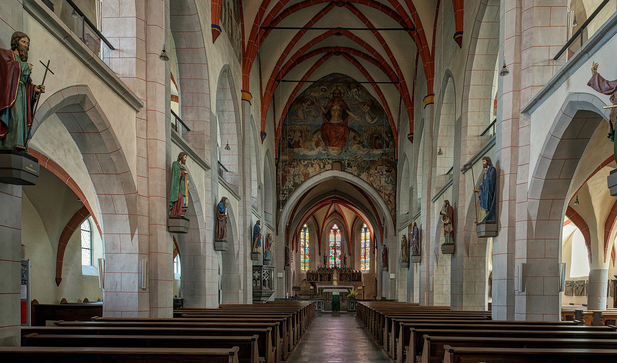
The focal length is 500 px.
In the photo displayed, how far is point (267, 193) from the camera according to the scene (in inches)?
1064

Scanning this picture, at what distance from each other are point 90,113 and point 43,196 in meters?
7.31

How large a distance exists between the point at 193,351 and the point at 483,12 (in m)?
10.8

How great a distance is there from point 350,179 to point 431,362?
2143 cm

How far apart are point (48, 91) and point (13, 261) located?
2.35 meters

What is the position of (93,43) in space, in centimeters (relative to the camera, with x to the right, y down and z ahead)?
(-503, -323, 1184)

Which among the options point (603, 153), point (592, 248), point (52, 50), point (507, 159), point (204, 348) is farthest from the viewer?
point (592, 248)

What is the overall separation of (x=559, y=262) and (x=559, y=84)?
3.00 m

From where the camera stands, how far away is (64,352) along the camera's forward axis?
4.17 m

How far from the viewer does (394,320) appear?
352 inches

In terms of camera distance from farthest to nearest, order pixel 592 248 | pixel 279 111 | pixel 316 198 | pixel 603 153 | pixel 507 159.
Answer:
1. pixel 316 198
2. pixel 279 111
3. pixel 592 248
4. pixel 603 153
5. pixel 507 159

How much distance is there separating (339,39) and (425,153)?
30.5 feet

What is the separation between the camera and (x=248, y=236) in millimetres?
18284

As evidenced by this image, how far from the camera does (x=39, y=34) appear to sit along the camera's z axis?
6.08m

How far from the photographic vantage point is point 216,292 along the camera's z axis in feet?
43.1

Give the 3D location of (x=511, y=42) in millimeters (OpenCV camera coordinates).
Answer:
(3741, -2556, 9103)

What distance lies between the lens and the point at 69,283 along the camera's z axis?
14.7m

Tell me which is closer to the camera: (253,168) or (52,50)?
(52,50)

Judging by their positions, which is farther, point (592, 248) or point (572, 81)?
point (592, 248)

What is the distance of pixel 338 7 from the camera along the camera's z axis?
70.3ft

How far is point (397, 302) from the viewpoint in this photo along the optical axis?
21.0m

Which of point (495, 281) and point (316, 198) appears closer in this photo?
point (495, 281)

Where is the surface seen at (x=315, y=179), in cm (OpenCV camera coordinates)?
(41, -8, 2749)
